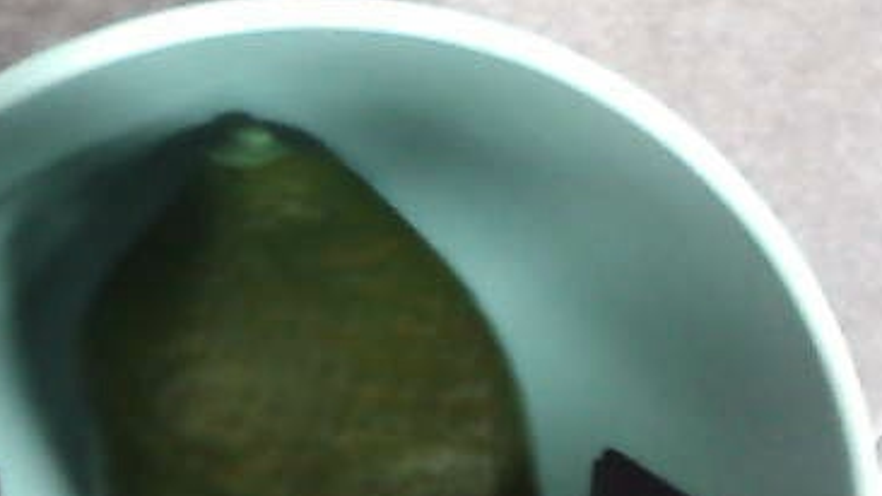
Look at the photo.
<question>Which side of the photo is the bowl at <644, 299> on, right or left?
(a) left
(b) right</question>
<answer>b</answer>
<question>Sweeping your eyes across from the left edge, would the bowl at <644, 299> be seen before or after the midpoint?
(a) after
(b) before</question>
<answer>a</answer>
